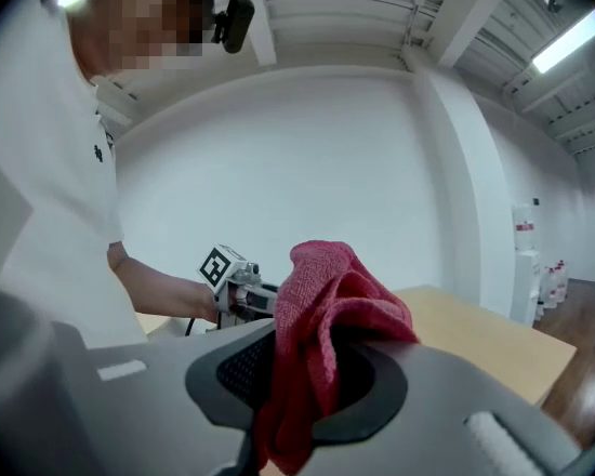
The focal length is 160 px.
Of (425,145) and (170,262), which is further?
(170,262)

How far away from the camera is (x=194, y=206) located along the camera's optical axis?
1.184 meters

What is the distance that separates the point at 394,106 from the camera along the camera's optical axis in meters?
1.048

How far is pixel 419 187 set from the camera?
40.49 inches

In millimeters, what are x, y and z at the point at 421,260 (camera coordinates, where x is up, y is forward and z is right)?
(-160, 1015, 899)

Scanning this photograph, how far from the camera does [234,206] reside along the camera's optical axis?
1.151 meters

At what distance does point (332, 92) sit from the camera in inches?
42.93

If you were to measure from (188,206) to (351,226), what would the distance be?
1.272 metres

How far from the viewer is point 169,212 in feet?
3.967

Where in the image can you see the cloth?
[325, 328]

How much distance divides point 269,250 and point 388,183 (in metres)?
0.974

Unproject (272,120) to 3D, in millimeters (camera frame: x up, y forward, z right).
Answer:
(932, 1131, -202)

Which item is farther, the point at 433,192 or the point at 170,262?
the point at 170,262

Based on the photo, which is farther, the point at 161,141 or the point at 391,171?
the point at 161,141

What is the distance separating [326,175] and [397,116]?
855 mm

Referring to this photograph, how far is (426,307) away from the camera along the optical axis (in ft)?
2.252

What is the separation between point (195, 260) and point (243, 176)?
0.758m

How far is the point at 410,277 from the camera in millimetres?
1020
